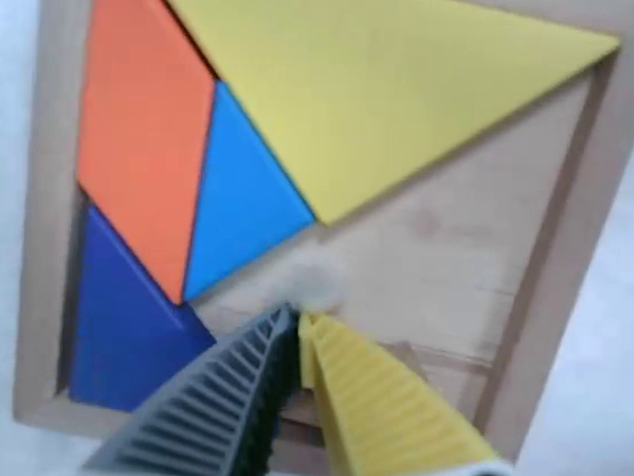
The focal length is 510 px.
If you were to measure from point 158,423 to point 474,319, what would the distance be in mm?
72

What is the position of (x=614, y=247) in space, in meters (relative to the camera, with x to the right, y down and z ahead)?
(0.068, 0.002, 0.116)

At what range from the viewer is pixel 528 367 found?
0.115m

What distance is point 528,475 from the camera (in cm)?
13.2

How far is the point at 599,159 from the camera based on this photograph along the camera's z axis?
103 millimetres

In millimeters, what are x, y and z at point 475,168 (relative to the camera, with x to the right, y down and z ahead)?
(34, -15, 110)

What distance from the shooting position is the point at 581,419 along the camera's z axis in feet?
0.418

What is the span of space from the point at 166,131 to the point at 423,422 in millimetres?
73

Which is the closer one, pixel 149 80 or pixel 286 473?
pixel 149 80

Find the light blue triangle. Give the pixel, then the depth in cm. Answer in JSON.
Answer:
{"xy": [240, 198], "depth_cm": 10.6}

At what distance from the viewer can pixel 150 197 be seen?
10.6cm

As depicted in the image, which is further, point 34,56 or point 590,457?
point 590,457

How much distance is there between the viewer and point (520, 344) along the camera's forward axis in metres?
0.114

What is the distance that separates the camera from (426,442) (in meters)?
0.084

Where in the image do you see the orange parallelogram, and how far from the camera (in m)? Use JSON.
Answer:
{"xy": [138, 125], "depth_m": 0.103}

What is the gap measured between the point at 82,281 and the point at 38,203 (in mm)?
19

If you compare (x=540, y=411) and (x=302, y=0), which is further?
(x=540, y=411)

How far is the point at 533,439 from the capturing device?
0.129 metres

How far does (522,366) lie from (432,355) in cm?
2.0

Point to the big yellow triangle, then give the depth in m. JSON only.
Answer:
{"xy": [364, 57], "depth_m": 0.098}
